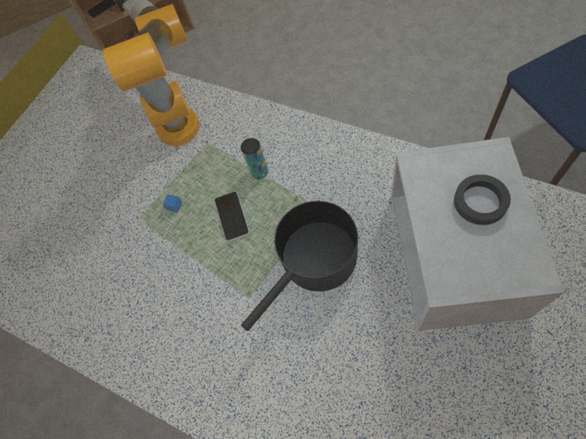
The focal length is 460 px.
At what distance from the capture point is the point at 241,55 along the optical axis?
2.724 metres

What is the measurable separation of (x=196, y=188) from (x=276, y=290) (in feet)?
1.501

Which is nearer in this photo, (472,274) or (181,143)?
(472,274)

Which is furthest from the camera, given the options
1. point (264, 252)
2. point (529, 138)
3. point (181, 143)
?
point (529, 138)

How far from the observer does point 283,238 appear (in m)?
1.187

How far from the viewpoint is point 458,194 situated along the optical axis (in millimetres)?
977

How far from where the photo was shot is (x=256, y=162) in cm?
124.9

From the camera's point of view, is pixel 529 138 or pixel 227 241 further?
pixel 529 138

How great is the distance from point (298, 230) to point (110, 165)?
0.632m

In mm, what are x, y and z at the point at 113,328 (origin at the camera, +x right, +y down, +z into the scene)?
(-458, 280, 1188)

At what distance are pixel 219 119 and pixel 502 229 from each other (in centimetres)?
88.6

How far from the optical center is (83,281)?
4.130 feet

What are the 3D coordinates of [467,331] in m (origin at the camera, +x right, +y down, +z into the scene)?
(0.404, 0.258, 1.074)

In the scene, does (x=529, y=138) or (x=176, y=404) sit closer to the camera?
(x=176, y=404)

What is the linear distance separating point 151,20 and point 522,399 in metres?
1.290

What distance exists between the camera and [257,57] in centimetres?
270.2

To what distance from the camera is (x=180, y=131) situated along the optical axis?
139.8 cm

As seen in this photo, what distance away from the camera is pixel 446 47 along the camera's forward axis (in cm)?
255.0

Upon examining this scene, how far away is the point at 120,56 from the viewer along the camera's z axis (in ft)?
3.442

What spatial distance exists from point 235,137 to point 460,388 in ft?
2.977

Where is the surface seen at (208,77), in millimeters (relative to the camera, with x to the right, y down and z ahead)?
(-489, -819, 2682)

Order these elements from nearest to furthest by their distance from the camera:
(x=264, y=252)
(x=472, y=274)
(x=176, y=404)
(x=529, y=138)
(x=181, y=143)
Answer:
1. (x=472, y=274)
2. (x=176, y=404)
3. (x=264, y=252)
4. (x=181, y=143)
5. (x=529, y=138)

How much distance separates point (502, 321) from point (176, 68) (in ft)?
7.675
